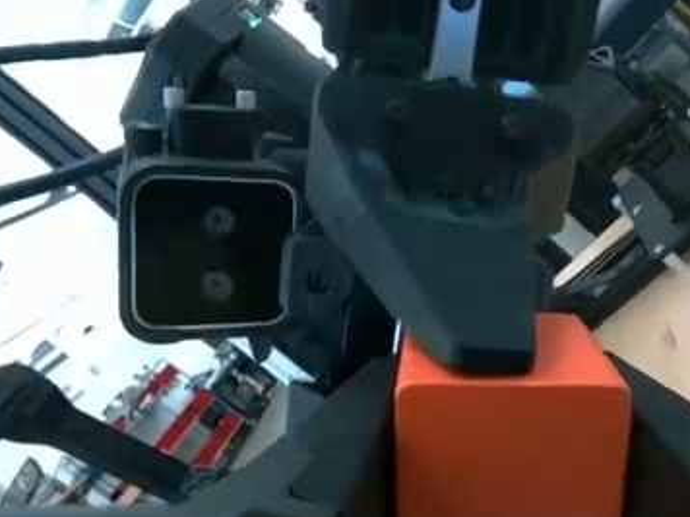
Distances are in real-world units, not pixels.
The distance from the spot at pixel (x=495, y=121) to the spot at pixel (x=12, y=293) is 426.5 cm.
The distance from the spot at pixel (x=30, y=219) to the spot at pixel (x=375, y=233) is 433.5 cm.
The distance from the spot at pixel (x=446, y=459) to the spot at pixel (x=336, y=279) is 10.0 cm.
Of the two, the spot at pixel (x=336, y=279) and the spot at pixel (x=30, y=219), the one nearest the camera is the spot at pixel (x=336, y=279).
